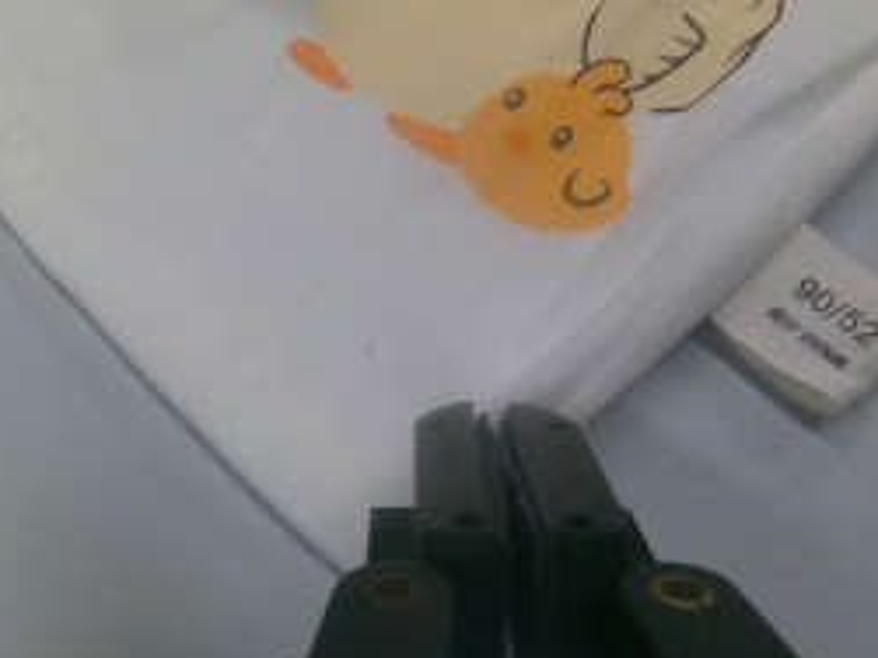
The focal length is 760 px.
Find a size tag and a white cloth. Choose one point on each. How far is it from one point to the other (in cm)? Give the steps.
Size tag: pixel (816, 320), depth ≈ 11.3 cm
White cloth: pixel (313, 285), depth ≈ 13.1 cm
Gap in the image plane ≈ 7.8 cm
Depth gap = 13.1 - 11.3 = 1.8 cm
Total distance = √(gap in the image plane² + depth gap²) = √(7.8² + 1.8²) = 8.0 cm
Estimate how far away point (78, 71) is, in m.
0.160
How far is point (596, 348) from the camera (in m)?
0.096
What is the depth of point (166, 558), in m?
0.119
